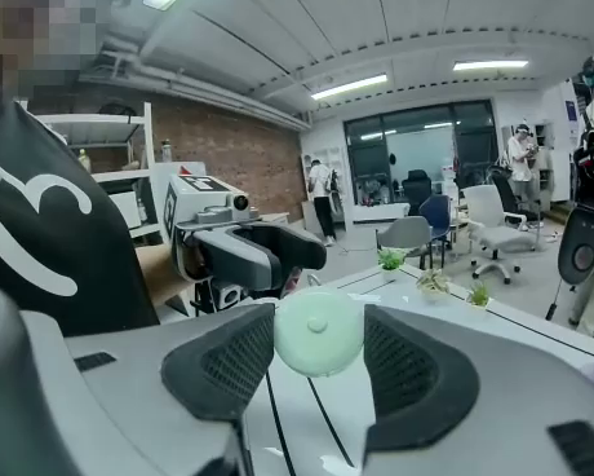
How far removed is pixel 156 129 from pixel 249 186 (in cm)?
170.8

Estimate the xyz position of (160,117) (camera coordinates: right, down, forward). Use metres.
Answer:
(-1.726, -1.410, 1.882)

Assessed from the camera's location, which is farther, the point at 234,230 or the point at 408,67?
the point at 408,67

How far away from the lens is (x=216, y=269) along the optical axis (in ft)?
0.520

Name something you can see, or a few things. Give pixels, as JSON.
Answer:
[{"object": "disc", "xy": [318, 329]}]

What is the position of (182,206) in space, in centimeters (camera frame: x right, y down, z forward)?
(-11.6, -2.9, 18.2)

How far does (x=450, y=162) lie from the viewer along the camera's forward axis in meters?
3.067

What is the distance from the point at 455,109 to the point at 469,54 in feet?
5.441

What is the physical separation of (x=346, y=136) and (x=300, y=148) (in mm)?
1252

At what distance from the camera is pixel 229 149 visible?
286.1 cm

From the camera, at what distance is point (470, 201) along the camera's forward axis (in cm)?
157.7

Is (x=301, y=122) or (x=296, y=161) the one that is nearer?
(x=301, y=122)

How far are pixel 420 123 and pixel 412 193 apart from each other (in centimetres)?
239.7

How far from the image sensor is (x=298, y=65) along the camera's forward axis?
225.6 centimetres

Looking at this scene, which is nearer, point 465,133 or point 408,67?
point 408,67

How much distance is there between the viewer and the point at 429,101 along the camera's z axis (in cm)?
302.1

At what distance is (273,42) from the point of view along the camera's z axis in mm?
1688

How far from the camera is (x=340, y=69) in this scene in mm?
2118
